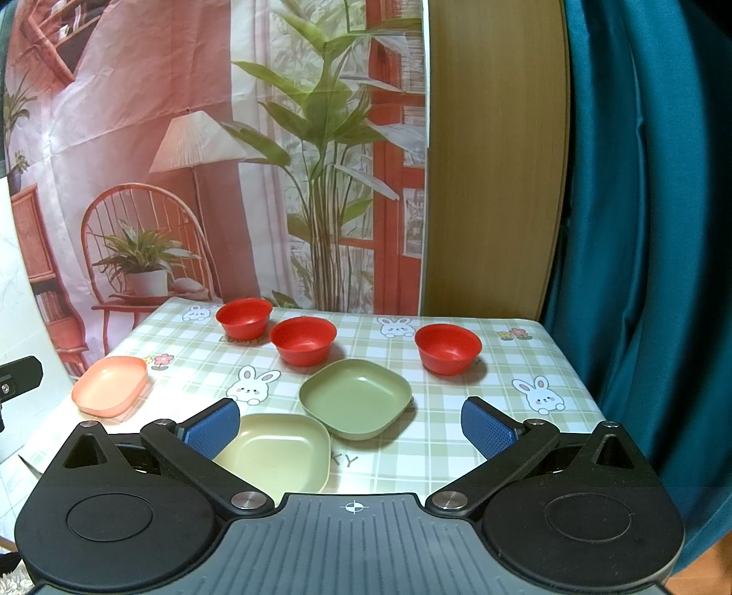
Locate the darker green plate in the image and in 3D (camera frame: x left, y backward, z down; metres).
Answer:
(357,396), at (-0.012, -0.542, 0.121)

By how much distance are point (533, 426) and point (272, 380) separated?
0.534m

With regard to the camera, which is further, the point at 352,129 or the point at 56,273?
the point at 56,273

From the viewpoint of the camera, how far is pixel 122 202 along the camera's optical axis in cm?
70.5

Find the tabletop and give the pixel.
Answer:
[454,412]

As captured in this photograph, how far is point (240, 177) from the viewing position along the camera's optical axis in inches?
27.09

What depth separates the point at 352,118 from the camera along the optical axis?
61.4cm

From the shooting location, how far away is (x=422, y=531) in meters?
0.050

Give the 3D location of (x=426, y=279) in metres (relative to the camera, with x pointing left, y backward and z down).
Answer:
(-0.175, -0.778, -0.094)

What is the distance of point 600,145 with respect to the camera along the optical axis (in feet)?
1.613

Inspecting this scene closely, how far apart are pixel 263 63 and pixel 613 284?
85.2 cm

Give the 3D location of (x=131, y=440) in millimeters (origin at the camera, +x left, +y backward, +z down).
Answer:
(60, -77, 33)

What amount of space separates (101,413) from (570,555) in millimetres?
636

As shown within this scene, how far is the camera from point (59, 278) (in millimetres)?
805

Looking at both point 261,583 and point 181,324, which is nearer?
point 261,583

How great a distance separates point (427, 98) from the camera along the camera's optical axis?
1.907 feet

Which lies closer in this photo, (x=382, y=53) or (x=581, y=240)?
(x=382, y=53)

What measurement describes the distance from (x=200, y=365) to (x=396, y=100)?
0.649 meters

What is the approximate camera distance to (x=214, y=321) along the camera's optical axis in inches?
29.79

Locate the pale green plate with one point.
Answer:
(279, 451)
